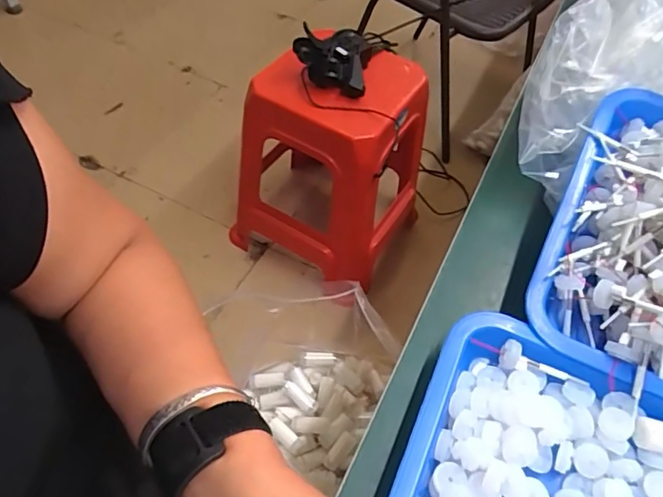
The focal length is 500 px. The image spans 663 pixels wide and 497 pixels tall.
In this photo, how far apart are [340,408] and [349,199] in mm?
493

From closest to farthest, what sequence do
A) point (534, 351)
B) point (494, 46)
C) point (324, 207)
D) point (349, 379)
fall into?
point (534, 351)
point (349, 379)
point (324, 207)
point (494, 46)

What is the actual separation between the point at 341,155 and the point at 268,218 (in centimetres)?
28.7

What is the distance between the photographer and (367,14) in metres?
1.621

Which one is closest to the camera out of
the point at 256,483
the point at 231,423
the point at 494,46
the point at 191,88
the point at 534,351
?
the point at 256,483

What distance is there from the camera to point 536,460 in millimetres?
318

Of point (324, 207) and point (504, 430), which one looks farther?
point (324, 207)

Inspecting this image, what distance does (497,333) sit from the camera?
359 millimetres

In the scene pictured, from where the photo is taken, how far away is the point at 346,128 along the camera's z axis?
918 millimetres

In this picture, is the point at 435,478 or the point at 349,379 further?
the point at 349,379

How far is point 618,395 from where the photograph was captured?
0.340 metres

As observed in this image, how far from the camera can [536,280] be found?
370 millimetres

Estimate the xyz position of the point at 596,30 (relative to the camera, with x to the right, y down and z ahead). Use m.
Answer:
(0.221, -0.182, 0.416)

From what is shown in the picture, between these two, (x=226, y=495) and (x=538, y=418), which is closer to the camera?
(x=226, y=495)

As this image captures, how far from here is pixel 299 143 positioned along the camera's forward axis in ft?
3.239

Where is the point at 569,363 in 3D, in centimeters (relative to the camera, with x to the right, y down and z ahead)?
(16.8, 8.1, 35.2)

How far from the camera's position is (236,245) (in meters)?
1.329

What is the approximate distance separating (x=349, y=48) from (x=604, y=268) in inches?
30.61

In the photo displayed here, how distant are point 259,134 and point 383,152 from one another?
0.854 ft

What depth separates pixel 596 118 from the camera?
17.85 inches

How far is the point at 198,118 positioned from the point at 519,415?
162.6 centimetres

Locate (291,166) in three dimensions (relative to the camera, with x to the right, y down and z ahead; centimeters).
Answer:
(-12.0, -25.1, 151.5)

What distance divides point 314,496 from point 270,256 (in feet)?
3.573
